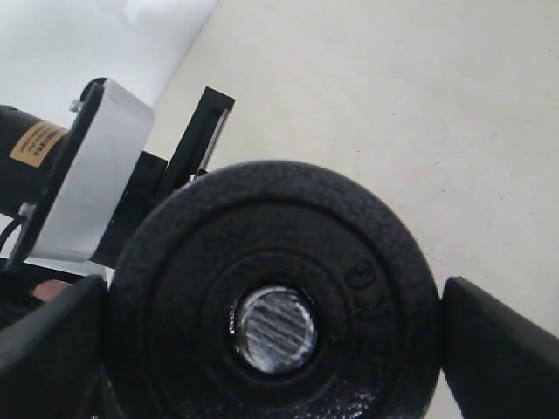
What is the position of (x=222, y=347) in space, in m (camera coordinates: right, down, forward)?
(-0.011, 0.030, 0.081)

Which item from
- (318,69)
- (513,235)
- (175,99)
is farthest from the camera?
(175,99)

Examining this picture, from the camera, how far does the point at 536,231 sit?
27.2 centimetres

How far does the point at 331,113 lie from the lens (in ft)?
1.527

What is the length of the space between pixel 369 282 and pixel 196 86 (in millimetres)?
717

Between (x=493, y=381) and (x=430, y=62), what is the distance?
35.5 cm

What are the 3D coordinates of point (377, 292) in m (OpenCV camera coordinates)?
(0.022, 0.023, 0.096)

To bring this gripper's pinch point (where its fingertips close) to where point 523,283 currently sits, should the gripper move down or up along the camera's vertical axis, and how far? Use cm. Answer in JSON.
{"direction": "down", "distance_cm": 2.6}

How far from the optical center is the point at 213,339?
9.3cm

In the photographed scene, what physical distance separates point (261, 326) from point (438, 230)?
0.262 meters

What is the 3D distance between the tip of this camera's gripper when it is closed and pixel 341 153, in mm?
322

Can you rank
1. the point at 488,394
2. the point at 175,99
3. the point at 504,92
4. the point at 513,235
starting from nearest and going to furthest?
the point at 488,394 < the point at 513,235 < the point at 504,92 < the point at 175,99

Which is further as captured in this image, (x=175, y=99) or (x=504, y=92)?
(x=175, y=99)

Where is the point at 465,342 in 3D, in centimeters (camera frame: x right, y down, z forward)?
(4.0, 3.3, 9.2)

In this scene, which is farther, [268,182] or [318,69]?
[318,69]

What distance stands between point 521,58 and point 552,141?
7.7cm

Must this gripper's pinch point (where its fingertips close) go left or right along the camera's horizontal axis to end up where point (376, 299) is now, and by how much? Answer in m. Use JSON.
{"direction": "right", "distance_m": 0.022}

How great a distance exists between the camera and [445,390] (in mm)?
273

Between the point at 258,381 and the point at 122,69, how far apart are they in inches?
30.13

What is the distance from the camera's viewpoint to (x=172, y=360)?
0.306 ft

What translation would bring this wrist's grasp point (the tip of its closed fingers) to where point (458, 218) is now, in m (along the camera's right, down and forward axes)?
(0.131, -0.010, 0.193)

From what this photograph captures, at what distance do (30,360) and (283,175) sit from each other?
0.058 meters

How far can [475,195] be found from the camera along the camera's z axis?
12.23 inches

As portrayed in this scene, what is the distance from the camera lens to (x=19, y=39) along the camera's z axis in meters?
0.660

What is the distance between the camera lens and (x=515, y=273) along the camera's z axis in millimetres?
271

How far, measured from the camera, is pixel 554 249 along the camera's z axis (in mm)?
261

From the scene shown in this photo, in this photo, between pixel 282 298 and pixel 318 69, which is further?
pixel 318 69
